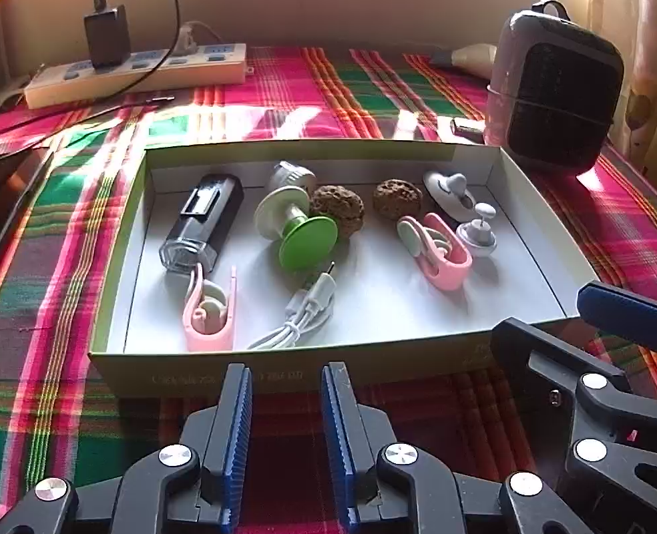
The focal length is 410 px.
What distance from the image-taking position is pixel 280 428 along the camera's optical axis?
0.512ft

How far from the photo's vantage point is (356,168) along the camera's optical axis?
0.261 metres

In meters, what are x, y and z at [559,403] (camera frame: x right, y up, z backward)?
(0.067, -0.039, -0.101)

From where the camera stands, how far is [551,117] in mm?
279

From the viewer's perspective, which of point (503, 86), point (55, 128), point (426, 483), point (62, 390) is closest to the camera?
point (426, 483)

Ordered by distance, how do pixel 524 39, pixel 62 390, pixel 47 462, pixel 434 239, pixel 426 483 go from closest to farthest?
pixel 426 483 → pixel 47 462 → pixel 62 390 → pixel 434 239 → pixel 524 39

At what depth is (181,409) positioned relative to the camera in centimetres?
15.5

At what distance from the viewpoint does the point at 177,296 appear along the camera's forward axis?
194 millimetres

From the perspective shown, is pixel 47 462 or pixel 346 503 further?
pixel 47 462

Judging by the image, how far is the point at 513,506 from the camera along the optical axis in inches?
2.41

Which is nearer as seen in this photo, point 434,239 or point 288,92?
point 434,239

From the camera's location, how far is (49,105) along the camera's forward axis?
13.78 inches

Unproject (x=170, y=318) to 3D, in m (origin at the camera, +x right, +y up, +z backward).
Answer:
(-0.075, -0.024, -0.185)

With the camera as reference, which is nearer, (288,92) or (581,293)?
(581,293)

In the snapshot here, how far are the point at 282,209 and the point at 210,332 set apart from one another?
7.4cm

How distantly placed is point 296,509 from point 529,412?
0.115 m

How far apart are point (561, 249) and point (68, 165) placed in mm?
349

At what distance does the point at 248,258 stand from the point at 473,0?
1.802 feet

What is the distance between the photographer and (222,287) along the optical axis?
0.201 meters

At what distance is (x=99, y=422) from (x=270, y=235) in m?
0.129

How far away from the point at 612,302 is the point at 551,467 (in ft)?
0.256

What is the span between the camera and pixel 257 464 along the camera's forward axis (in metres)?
0.145

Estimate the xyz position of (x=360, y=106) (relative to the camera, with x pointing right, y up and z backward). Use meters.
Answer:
(0.033, 0.152, -0.371)
